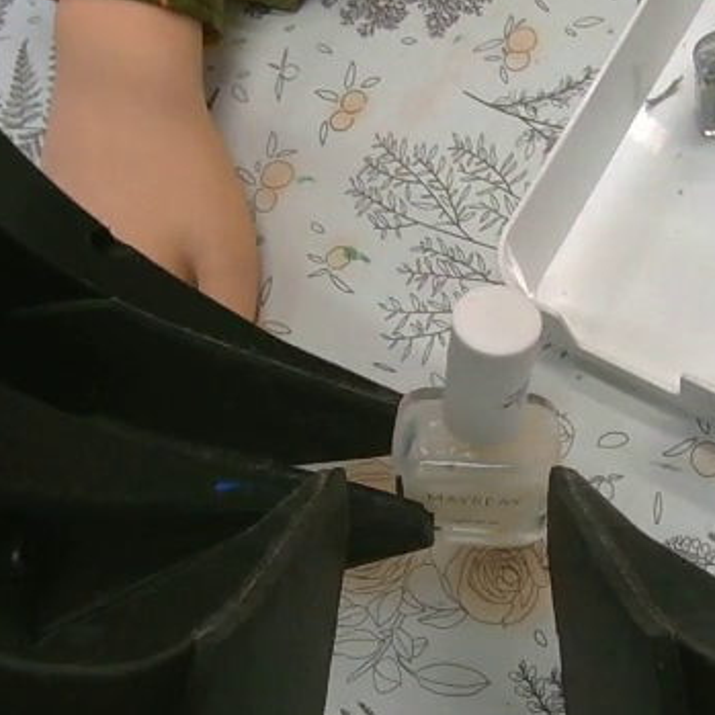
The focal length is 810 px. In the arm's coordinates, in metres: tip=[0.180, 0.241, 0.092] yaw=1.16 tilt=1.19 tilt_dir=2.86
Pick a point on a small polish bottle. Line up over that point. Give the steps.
Small polish bottle: pixel (478, 439)
Where the gripper would land: (480, 506)
Gap right in the image ≈ 0.004 m
Gap up in the image ≈ 0.011 m
Image right, in the arm's axes = (cos(yaw), sin(yaw)) = (cos(1.16), sin(1.16)) = (0.399, 0.917)
Image up, in the arm's axes = (-sin(yaw), cos(yaw)) = (-0.917, 0.399)
Move = gap right × image right + gap up × image up = 0.004 × (0.399, 0.917) + 0.011 × (-0.917, 0.399) = (-0.008, 0.008) m
Target = tip + move = (0.180, 0.241) + (-0.008, 0.008) = (0.172, 0.249) m
Distance to move = √((-0.008)² + 0.008²) = 0.011 m
Already lined up (within 0.02 m)? 0.011 < 0.02, so yes
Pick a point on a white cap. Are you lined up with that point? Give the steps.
White cap: pixel (496, 320)
Where the gripper would land: (480, 506)
Gap right in the image ≈ 0.015 m
Gap up in the image ≈ 0.025 m
Image right, in the arm's axes = (cos(yaw), sin(yaw)) = (cos(1.16), sin(1.16)) = (0.399, 0.917)
Image up, in the arm's axes = (-sin(yaw), cos(yaw)) = (-0.917, 0.399)
Move = gap right × image right + gap up × image up = 0.015 × (0.399, 0.917) + 0.025 × (-0.917, 0.399) = (-0.017, 0.024) m
Target = tip + move = (0.180, 0.241) + (-0.017, 0.024) = (0.163, 0.265) m
Distance to move = √((-0.017)² + 0.024²) = 0.029 m
Lined up (within 0.02 m)? 0.029 ≥ 0.02, so no
